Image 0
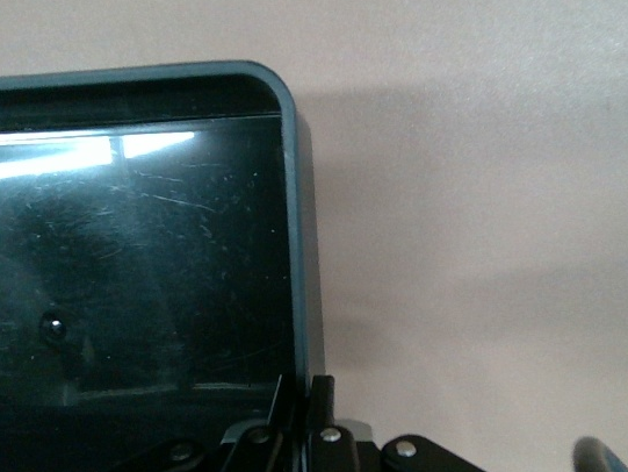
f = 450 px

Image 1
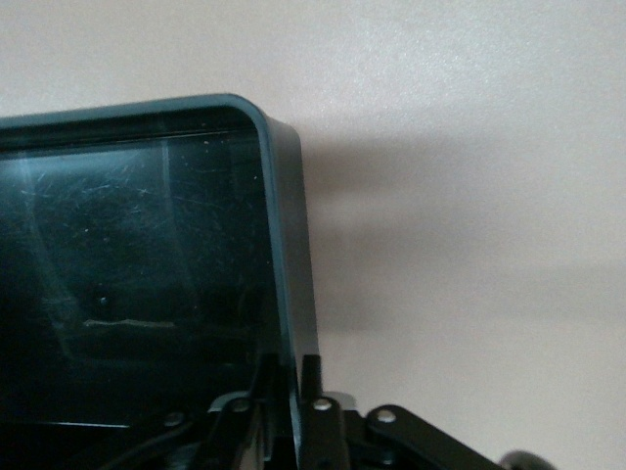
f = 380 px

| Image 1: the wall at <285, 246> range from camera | 0.142m |
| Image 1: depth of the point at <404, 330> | 0.245m |
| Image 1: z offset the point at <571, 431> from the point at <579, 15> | 0.063m |
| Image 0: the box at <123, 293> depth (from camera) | 0.230m |
